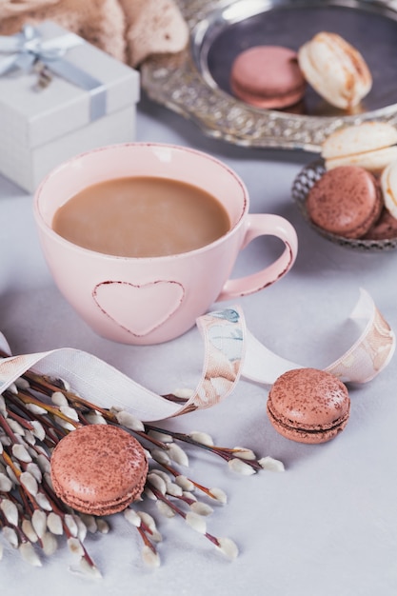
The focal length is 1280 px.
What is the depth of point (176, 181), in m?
0.681
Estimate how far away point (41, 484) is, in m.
0.581
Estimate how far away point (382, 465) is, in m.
0.612
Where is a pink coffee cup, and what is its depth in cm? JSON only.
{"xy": [154, 278], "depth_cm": 61.7}
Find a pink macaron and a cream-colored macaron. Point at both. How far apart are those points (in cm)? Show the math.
Pink macaron: at (98, 469), depth ≈ 56.5 cm
Cream-colored macaron: at (335, 69), depth ≈ 80.9 cm
Gap in the image plane ≈ 25.6 cm
Depth gap = 80.9 - 56.5 = 24.4 cm
Straight-line distance = sqrt(gap in the image plane^2 + depth gap^2) = sqrt(25.6^2 + 24.4^2) = 35.4 cm
